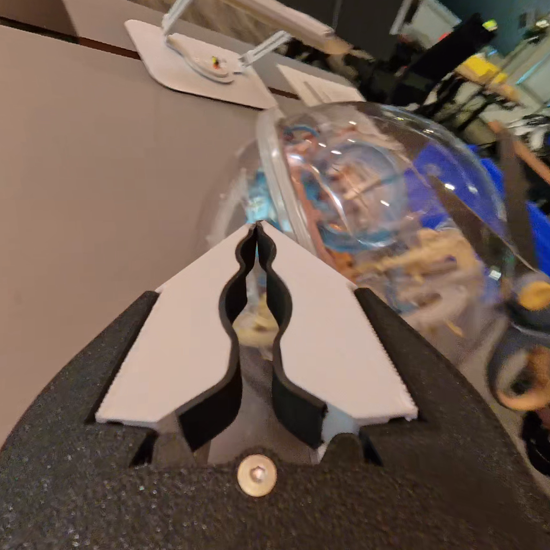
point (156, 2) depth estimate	221.7 cm.
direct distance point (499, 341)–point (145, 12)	66.8 cm.
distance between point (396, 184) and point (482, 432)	13.4 cm.
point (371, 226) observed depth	16.5 cm.
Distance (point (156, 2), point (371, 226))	290.9 cm.
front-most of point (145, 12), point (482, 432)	Point (482, 432).
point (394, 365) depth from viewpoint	7.6 cm.
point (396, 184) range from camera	17.3 cm.
